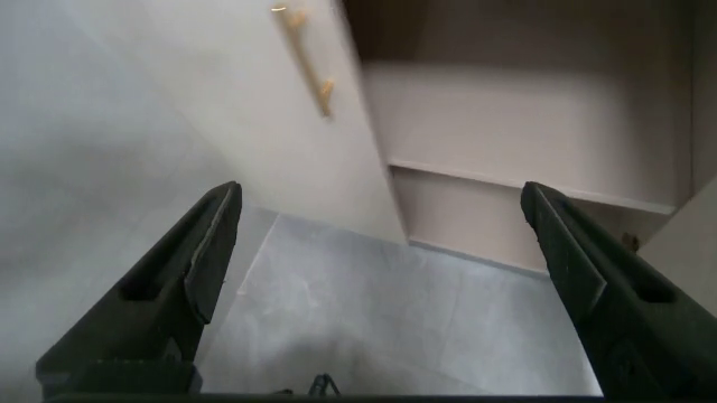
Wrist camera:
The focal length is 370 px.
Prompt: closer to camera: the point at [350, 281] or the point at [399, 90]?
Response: the point at [399, 90]

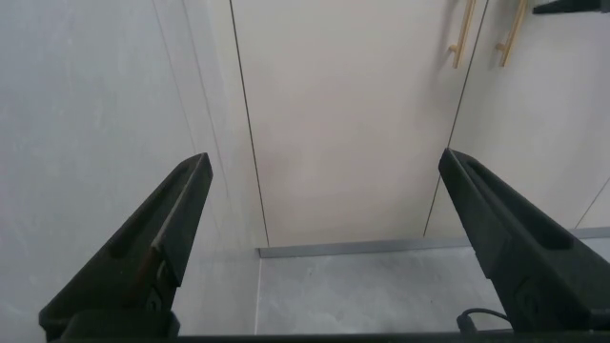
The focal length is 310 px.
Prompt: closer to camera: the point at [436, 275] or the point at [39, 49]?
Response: the point at [39, 49]

